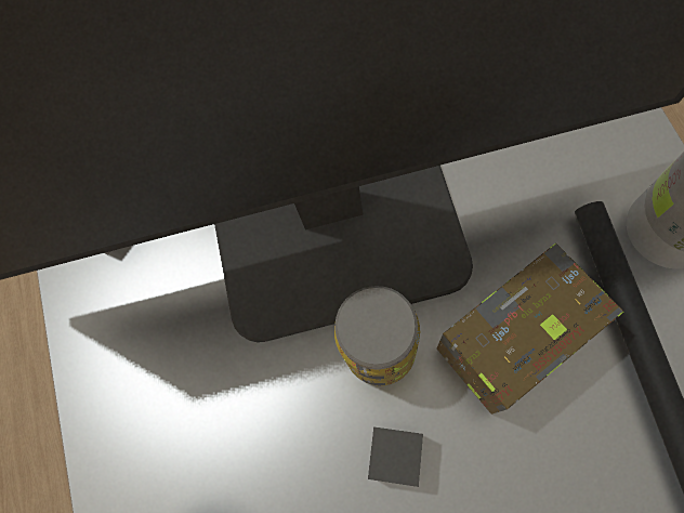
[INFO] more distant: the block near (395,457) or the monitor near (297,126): block
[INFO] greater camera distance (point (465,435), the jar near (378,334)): point (465,435)
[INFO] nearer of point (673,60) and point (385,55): point (385,55)
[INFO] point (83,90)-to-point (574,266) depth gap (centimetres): 15
